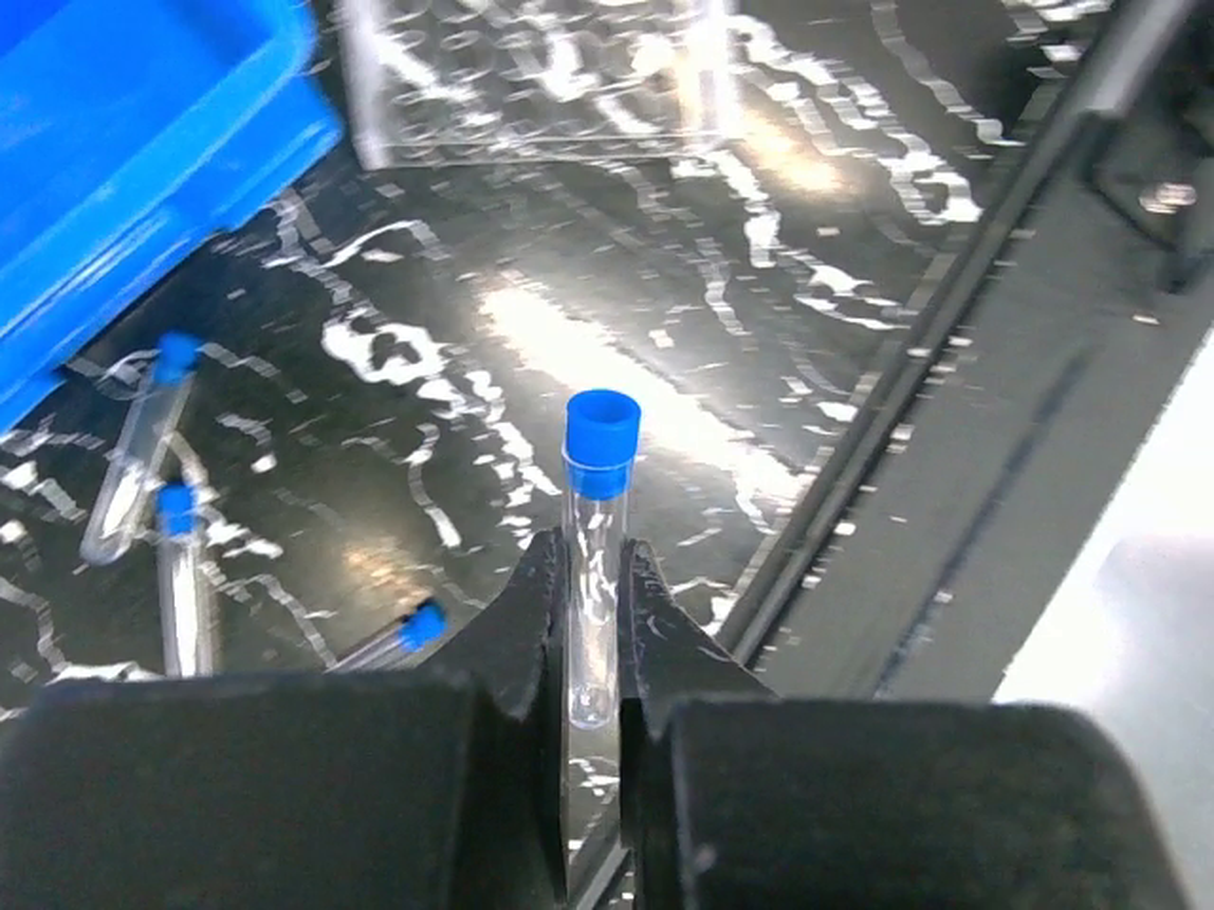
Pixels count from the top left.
Someone sharing the camera's viewpoint is told to glance toward the big blue compartmented plastic bin at column 99, row 146. With 12 o'clock straight ahead, should they glance nearer 9 o'clock or 3 o'clock?
=> 9 o'clock
If the photo were rotated a quarter turn clockwise, would the big blue compartmented plastic bin at column 99, row 146 end up nearer the top or bottom?
=> Top
